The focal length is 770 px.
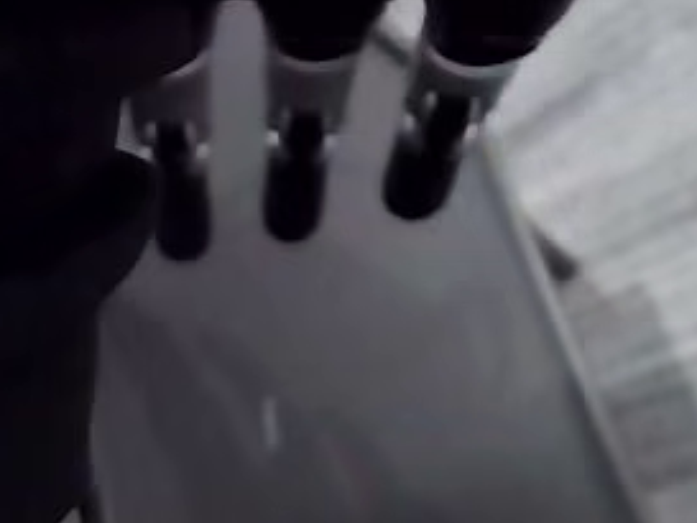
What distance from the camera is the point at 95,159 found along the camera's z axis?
95 millimetres

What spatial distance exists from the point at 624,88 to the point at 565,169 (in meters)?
0.07

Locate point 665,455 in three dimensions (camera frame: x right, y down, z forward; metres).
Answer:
(0.225, 0.141, 0.589)

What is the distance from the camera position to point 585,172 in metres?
0.66

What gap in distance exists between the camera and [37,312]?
3.50 inches

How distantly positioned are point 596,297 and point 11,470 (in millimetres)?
584

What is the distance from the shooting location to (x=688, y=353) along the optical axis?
0.59m

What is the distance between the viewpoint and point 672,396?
591 mm

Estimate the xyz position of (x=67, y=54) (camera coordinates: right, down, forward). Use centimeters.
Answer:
(-3.0, -2.2, 8.1)

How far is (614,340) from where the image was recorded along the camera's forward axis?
62.3 centimetres

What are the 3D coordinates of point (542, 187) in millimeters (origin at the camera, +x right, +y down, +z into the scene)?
(158, -61, 678)

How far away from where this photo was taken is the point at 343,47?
140mm

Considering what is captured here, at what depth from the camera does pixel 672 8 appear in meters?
0.64

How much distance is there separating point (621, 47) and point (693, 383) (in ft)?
0.88

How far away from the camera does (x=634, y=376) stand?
23.99 inches

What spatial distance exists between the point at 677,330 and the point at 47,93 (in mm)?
586
